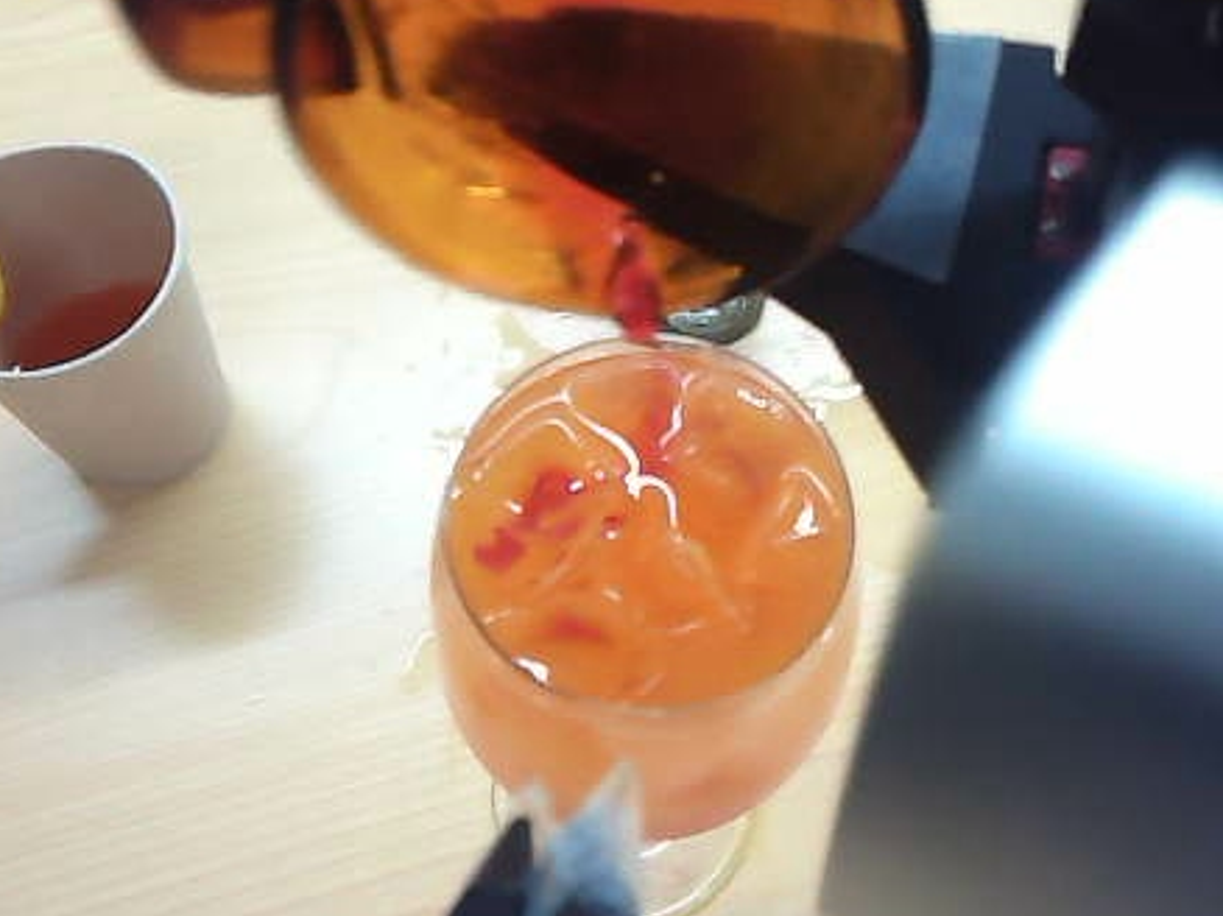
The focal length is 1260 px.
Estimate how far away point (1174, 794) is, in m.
0.050
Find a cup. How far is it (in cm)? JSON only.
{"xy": [101, 358], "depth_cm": 32.8}
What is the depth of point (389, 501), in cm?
40.9
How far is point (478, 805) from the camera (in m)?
0.363
